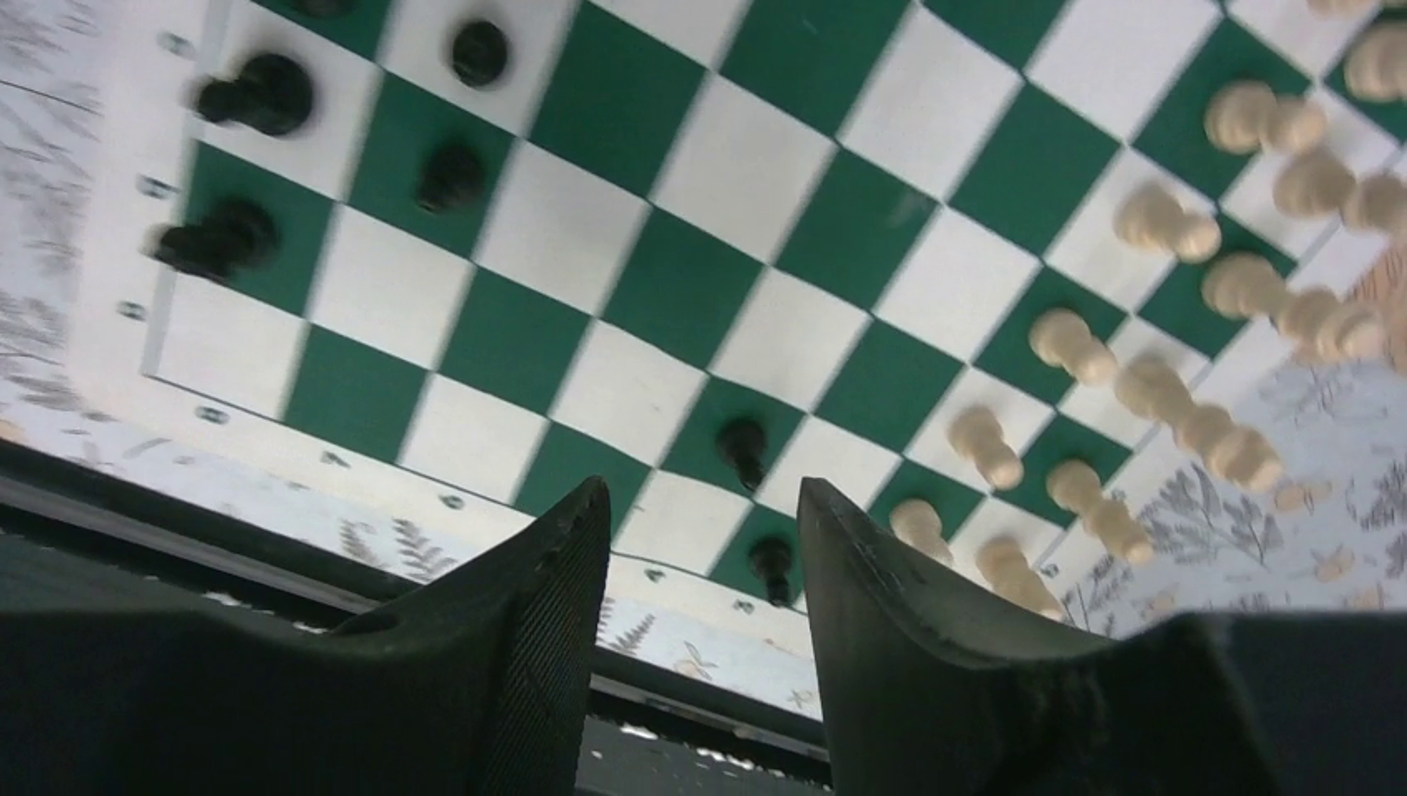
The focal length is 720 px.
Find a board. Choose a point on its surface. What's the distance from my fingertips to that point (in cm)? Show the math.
Where the fingertips would meet: pixel (706, 494), depth ≈ 14.9 cm
Board: pixel (780, 218), depth ≈ 20.0 cm
Forward = object depth - fingertip depth = 20.0 - 14.9 = 5.1 cm
Right of the fingertips ≈ 2.0 cm
Down from the fingertips ≈ -7.1 cm
Distance = √(forward² + right² + down²) = √(5.1² + 2.0² + (-7.1)²) = 9.0 cm
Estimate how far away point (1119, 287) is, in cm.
21.7
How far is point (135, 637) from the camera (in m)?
0.033
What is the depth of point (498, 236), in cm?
19.7
